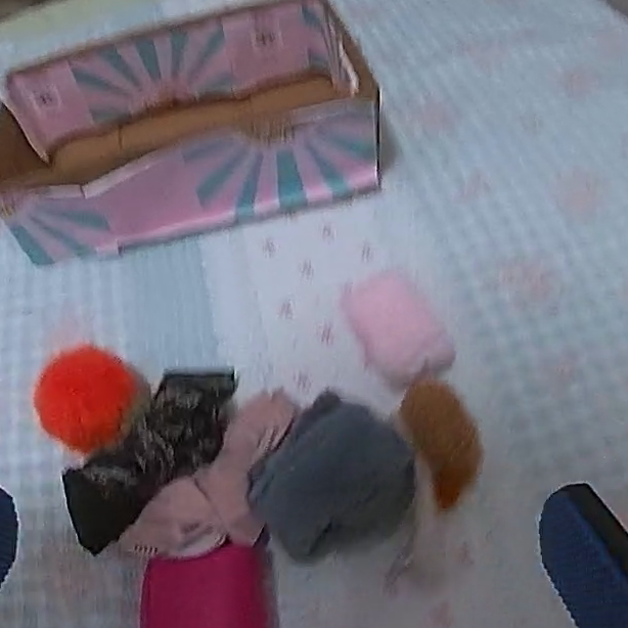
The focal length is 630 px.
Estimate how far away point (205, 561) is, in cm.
34.6
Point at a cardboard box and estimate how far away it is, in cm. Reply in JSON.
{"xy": [292, 82], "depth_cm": 60.5}
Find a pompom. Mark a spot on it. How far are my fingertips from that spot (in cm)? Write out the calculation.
Where the fingertips would meet: pixel (277, 485), depth ≈ 12.9 cm
Pompom: pixel (87, 396), depth ≈ 41.2 cm
Forward = object depth - fingertip depth = 41.2 - 12.9 = 28.3 cm
Right of the fingertips ≈ -12.6 cm
Down from the fingertips ≈ 2.1 cm
Distance = sqrt(forward^2 + right^2 + down^2) = sqrt(28.3^2 + (-12.6)^2 + 2.1^2) = 31.0 cm
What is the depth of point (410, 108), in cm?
58.5
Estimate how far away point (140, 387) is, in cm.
44.5
